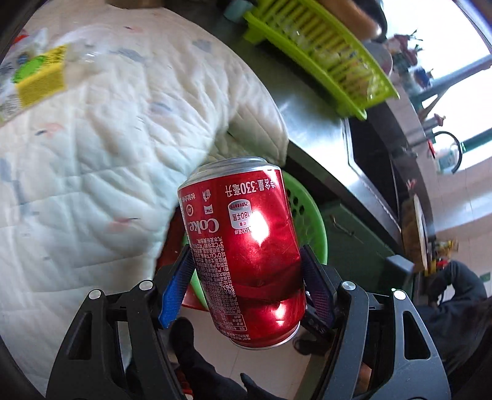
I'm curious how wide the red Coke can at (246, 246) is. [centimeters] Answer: Around 5.7 centimeters.
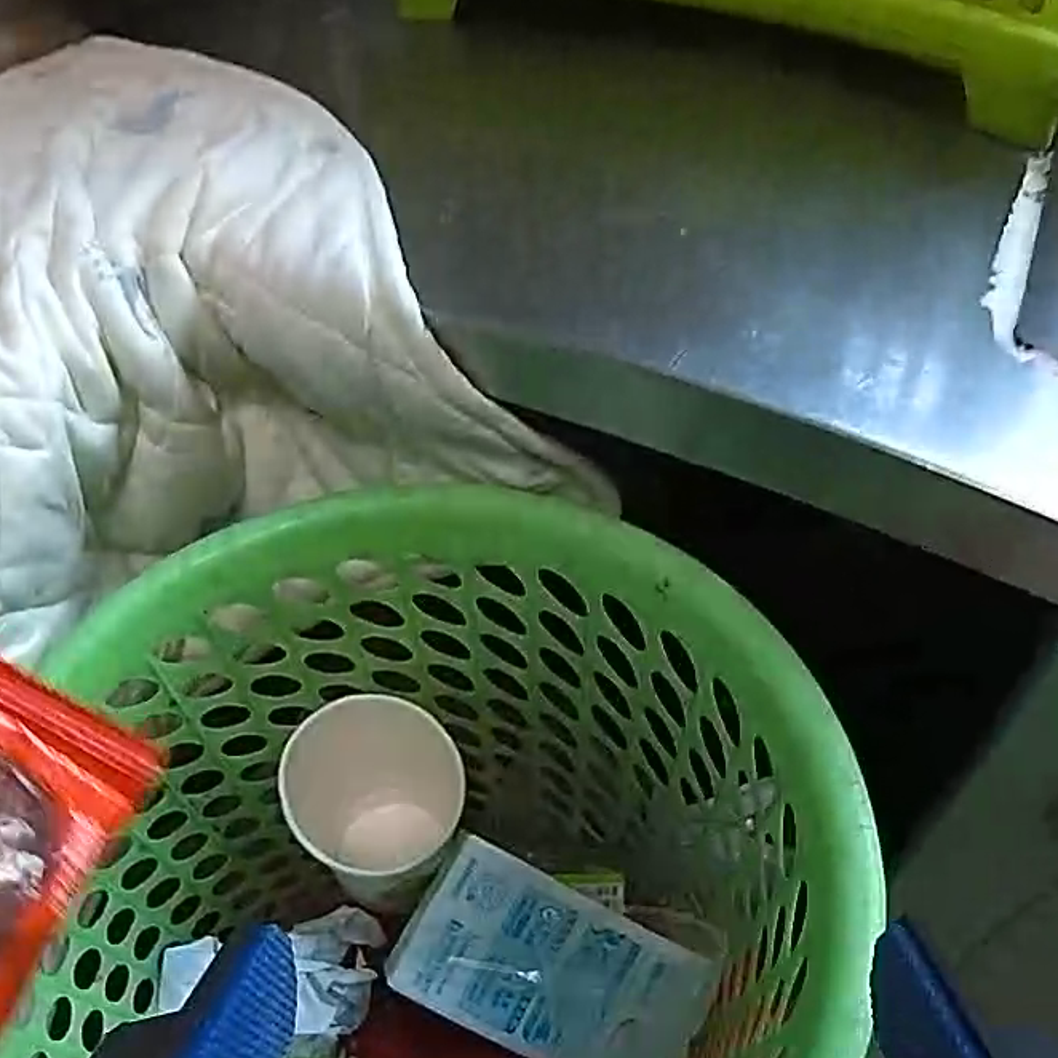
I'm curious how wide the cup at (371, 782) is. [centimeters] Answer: Around 7.1 centimeters.
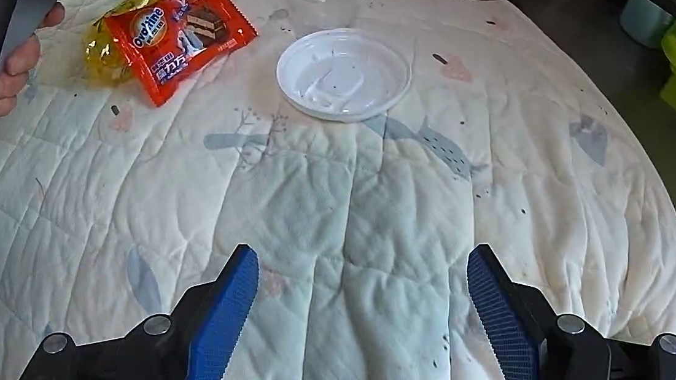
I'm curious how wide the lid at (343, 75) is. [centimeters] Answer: Around 10.2 centimeters.
